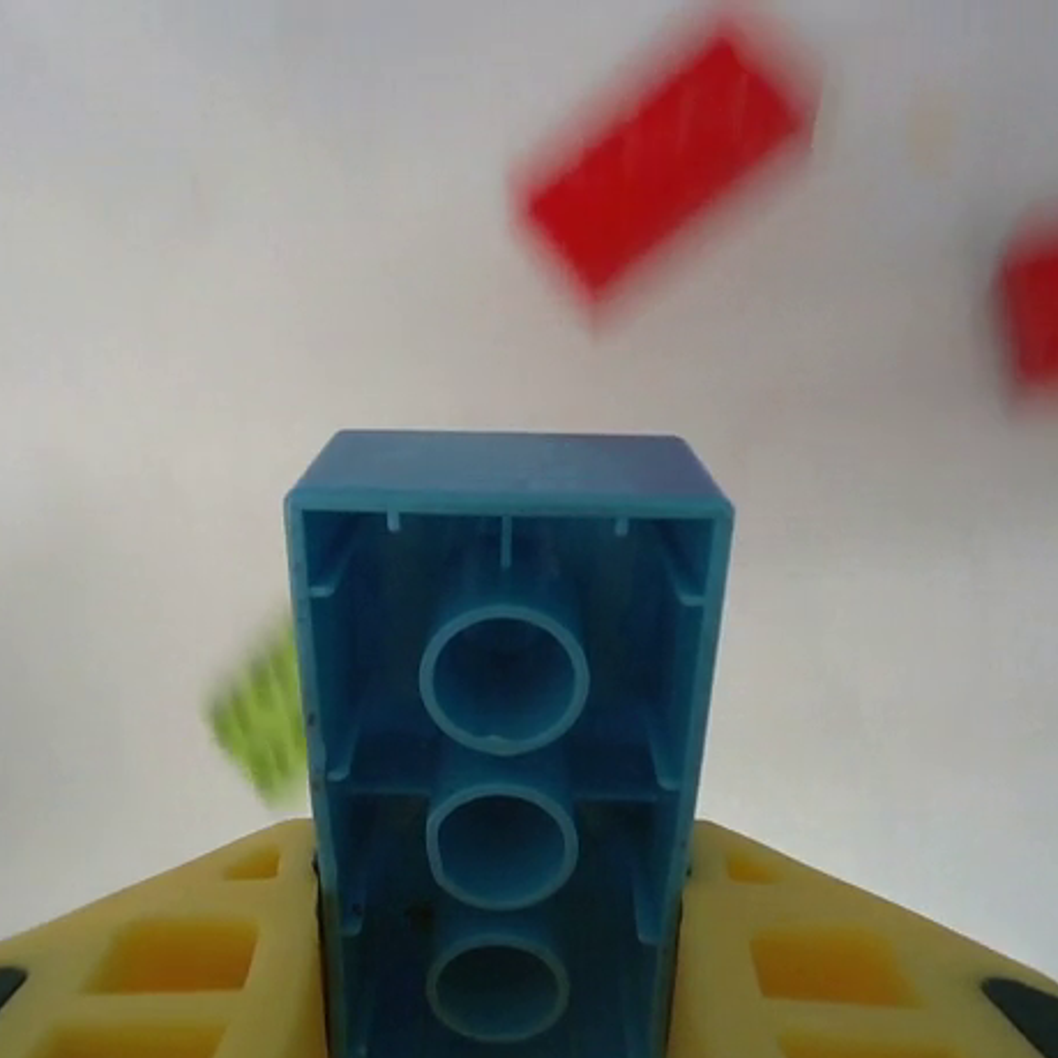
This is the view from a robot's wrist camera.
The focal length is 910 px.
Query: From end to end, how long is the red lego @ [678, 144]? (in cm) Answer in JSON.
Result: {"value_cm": 6.1}
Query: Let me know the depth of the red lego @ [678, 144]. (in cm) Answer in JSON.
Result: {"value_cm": 19.7}
